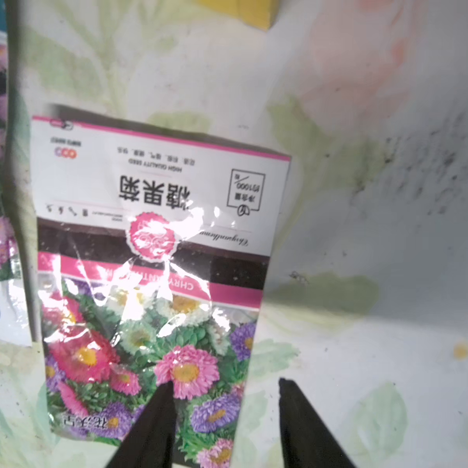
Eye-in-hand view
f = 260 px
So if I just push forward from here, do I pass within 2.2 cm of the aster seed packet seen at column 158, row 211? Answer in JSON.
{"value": false}
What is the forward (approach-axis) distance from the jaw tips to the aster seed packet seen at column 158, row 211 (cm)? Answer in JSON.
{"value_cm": 5.4}
